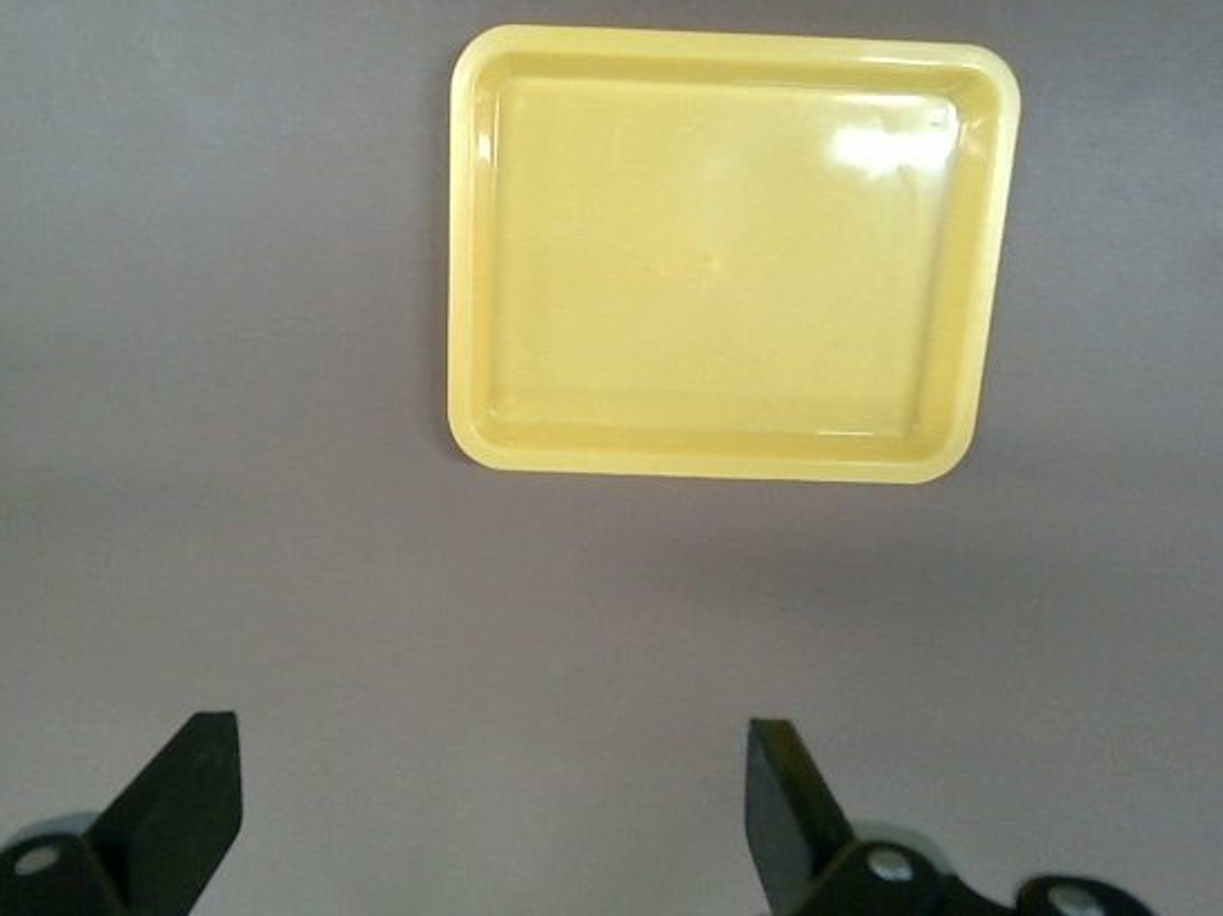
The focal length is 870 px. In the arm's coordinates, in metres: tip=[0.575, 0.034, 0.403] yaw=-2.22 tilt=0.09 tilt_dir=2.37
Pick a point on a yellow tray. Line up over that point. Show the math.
Yellow tray: at (722, 239)
Spot straight below the gripper: (541, 384)
Offset right in the image ~ 0.117 m
Offset up in the image ~ 0.091 m
Image right, in the arm's axes = (cos(yaw), sin(yaw)) = (cos(-2.22), sin(-2.22)) = (-0.605, -0.797)
Image up, in the arm's axes = (-sin(yaw), cos(yaw)) = (0.797, -0.605)
Move = offset right * image right + offset up * image up = 0.117 * (-0.605, -0.797) + 0.091 * (0.797, -0.605) = (0.002, -0.148) m
New position = tip + move = (0.575, 0.034) + (0.002, -0.148) = (0.577, -0.114) m
Length of the move = sqrt(0.002**2 + (-0.148)**2) = 0.148 m
Lined up to begin with (within 0.02 m)? 0.148 >= 0.02, so no
